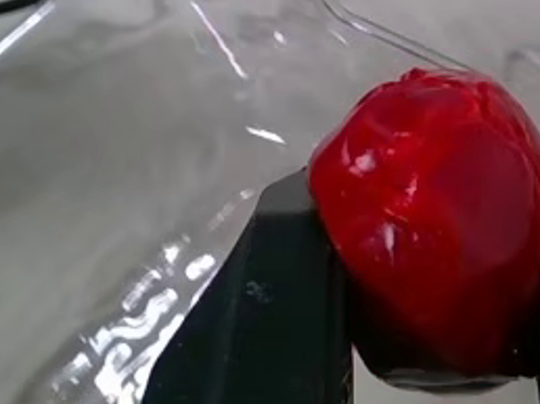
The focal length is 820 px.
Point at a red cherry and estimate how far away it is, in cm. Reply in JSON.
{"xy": [438, 202], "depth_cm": 6.9}
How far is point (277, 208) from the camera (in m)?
0.08
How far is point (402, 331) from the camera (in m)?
0.07
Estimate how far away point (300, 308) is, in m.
0.07
